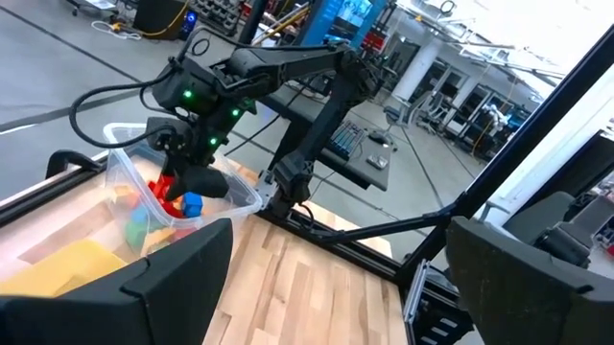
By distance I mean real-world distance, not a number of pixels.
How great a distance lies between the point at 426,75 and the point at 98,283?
5.193 metres

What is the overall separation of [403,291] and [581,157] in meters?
3.938

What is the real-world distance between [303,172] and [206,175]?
0.268m

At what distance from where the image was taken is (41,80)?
7.434 ft

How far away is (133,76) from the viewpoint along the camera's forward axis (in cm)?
301.3

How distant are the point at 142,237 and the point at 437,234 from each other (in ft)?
1.987

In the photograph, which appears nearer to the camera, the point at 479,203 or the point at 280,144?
the point at 479,203

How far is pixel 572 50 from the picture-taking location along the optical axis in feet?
13.208

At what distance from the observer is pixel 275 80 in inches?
18.75

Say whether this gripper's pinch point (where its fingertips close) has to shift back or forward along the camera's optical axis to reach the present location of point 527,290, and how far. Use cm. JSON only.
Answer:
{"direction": "back", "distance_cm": 4.1}

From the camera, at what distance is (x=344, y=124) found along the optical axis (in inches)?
56.29

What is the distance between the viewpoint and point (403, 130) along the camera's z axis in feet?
16.267

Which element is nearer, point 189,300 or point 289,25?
point 189,300

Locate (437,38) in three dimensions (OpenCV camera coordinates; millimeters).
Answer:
(1846, -1967, 4441)

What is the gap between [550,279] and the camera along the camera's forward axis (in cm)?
6.3

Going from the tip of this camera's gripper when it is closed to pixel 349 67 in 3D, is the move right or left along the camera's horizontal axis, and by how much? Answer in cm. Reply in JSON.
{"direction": "right", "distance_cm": 6.6}

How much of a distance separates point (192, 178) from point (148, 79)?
3.206m

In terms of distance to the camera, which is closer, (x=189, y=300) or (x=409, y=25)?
(x=189, y=300)

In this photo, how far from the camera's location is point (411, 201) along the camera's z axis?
3.440 meters

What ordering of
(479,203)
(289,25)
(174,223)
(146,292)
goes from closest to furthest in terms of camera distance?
(146,292)
(174,223)
(479,203)
(289,25)

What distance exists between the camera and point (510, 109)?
459.0cm

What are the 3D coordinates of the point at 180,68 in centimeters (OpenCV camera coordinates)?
(-17.1, -14.2, 41.2)

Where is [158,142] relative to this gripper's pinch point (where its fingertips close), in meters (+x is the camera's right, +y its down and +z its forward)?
(-0.223, -0.066, 0.328)

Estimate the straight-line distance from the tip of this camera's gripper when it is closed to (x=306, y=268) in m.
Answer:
0.604

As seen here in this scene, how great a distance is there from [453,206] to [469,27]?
4630mm

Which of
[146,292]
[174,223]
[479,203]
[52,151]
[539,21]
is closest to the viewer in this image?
[146,292]

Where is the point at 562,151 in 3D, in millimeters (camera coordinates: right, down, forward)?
(2834, -264, 3445)
